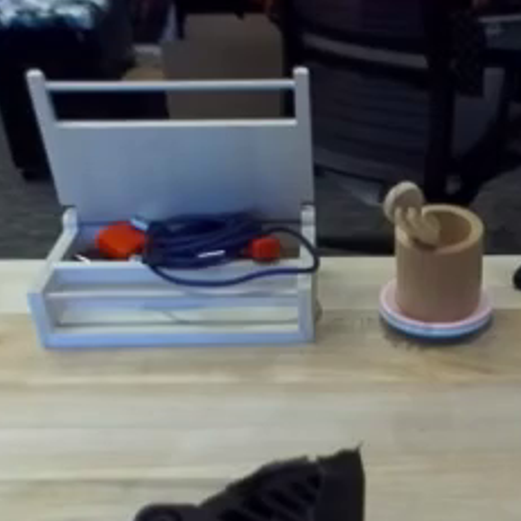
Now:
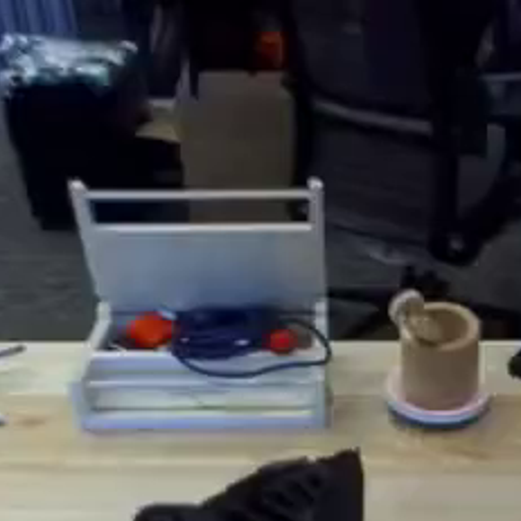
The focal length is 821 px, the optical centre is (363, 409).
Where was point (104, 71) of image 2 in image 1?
[86, 12]
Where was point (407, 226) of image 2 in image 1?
[401, 167]
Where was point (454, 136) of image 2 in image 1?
[451, 70]
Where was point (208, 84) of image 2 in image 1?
[195, 26]
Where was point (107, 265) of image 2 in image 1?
[69, 166]
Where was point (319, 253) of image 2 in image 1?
[306, 156]
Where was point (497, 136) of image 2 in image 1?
[495, 78]
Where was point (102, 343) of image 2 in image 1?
[67, 254]
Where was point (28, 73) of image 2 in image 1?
[6, 14]
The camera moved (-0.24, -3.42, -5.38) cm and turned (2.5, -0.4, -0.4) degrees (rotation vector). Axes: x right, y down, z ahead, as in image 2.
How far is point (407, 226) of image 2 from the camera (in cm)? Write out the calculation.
In image 1: (401, 167)
Lens distortion: small
With the camera's turn undone = (401, 167) rotated by (-2.5, 0.4, 0.4) degrees = (408, 206)
Shift in y = 206 - 226 = -20 px
Pixels from centre = 206 - 409 = -203 px
Depth = (focal length * move down - pixels from centre * move ahead) / shift = (821 * (-3.42) - (-203) * (-5.38)) / (-20) = (-2807.82 - 1092.14) / (-20) = -3899.96 / (-20) = 195.0 cm
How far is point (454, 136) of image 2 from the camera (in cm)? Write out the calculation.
In image 1: (451, 70)
Lens distortion: small
With the camera's turn undone = (451, 70) rotated by (-2.5, 0.4, 0.4) degrees = (457, 112)
Shift in y = 112 - 136 = -24 px
Pixels from centre = 112 - 409 = -297 px
Depth = (focal length * move down - pixels from centre * move ahead) / shift = (821 * (-3.42) - (-297) * (-5.38)) / (-24) = (-2807.82 - 1597.86) / (-24) = -4405.68 / (-24) = 183.6 cm
